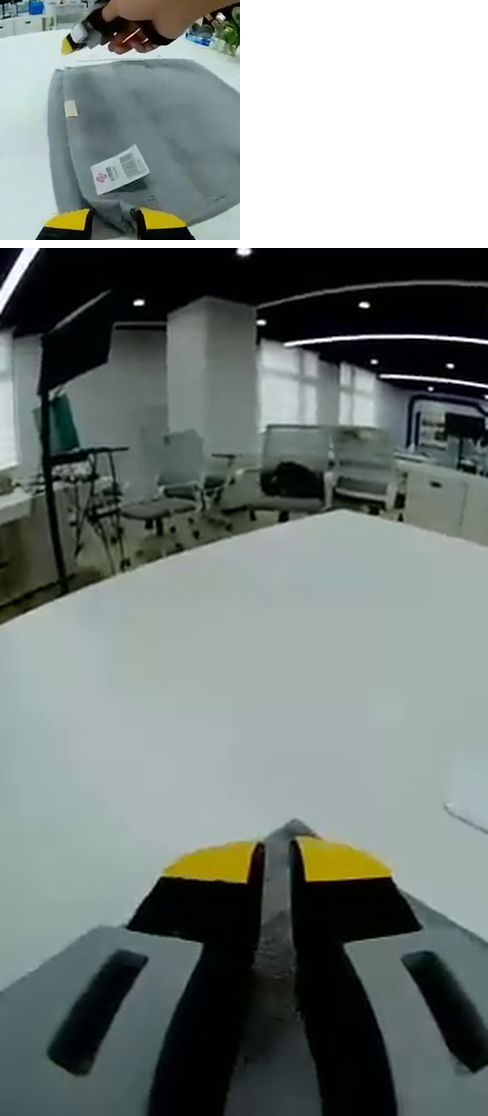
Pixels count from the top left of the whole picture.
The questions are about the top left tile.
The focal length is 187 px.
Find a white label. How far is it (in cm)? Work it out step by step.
Location: (120, 169)
Opposite edges: (94, 183), (142, 159)
Span in the image = sqrt((142 - 94)^2 + (183 - 159)^2) = 54 px
Actual span: about 4.9 cm
Depth = focal length * actual span / span in the image = 187 * 4.9 / 54 = 17.0 cm
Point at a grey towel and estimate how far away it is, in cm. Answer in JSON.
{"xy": [182, 132], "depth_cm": 23.5}
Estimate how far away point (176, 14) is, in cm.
13.8
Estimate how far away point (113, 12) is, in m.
0.19
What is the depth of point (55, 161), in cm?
17.9
